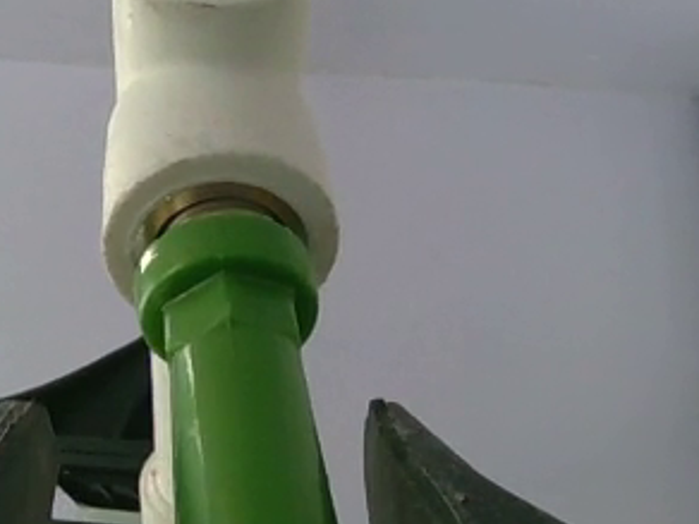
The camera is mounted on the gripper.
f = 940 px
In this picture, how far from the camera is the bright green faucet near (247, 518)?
~11 centimeters
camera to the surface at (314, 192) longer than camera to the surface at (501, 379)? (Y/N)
N
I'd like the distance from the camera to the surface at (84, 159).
~84 centimeters
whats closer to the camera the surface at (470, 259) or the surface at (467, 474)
the surface at (467, 474)
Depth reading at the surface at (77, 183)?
~83 centimeters
